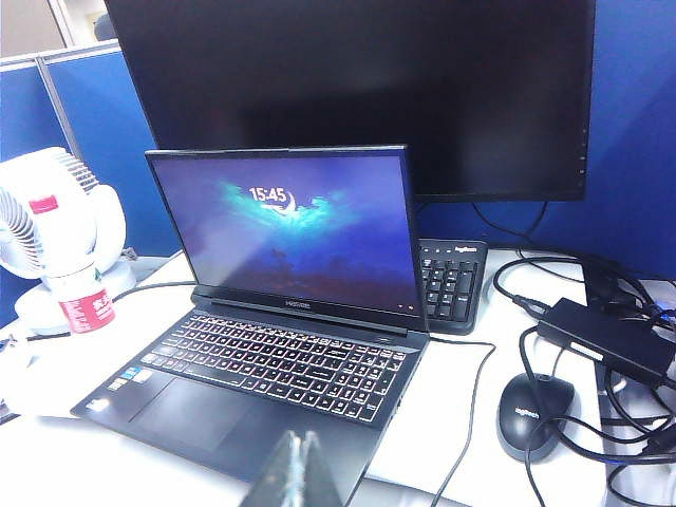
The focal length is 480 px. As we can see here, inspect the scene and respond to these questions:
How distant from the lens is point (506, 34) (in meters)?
0.517

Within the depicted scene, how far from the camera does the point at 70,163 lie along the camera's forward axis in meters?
0.847

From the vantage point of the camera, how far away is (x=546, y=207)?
742 millimetres

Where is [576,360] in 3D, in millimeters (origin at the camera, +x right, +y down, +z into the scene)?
(255, 120, 530)

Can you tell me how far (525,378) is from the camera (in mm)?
477

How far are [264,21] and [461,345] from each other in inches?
18.35

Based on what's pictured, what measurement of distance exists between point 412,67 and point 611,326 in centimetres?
37.4

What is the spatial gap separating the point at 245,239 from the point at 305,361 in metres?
0.177

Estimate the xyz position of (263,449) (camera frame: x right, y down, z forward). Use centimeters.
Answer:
(-7.8, 19.1, 46.7)

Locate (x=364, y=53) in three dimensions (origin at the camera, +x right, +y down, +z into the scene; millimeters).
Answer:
(25, -238, 578)

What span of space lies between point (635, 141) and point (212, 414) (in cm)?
64.4

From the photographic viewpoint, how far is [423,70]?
564 millimetres

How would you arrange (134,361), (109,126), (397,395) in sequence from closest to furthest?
(397,395)
(134,361)
(109,126)

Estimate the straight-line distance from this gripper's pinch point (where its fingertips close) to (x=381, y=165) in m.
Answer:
0.408

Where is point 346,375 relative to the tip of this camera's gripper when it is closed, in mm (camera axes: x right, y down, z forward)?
(12, 101, 443)

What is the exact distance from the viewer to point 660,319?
59.9 cm

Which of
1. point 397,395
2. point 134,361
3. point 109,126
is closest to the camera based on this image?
point 397,395

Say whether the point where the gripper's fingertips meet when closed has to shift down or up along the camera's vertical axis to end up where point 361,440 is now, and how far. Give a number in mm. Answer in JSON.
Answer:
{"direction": "down", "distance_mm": 142}

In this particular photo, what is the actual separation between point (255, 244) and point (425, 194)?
0.235 metres

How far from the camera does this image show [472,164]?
600mm

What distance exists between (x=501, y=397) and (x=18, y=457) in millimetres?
554

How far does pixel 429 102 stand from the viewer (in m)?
0.581

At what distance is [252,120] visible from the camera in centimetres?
67.9

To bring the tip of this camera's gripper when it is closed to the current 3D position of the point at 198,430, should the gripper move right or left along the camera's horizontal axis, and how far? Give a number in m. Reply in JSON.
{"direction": "left", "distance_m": 0.143}

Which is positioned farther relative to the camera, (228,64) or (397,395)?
(228,64)

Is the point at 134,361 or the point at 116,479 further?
the point at 134,361

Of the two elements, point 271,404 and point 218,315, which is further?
point 218,315
